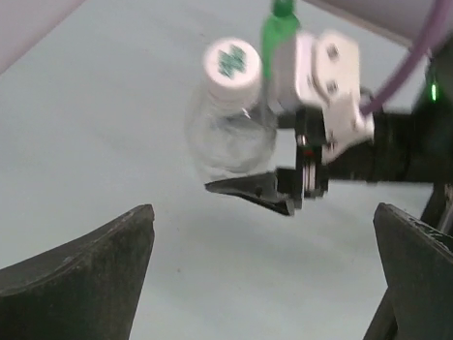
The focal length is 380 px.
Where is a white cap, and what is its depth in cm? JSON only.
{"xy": [231, 61], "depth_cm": 18.6}
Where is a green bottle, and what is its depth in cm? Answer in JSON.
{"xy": [281, 24], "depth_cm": 52.3}
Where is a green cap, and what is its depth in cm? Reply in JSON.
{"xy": [283, 1], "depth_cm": 49.1}
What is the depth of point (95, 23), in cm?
68.1
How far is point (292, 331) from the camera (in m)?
0.476
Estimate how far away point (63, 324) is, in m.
0.084
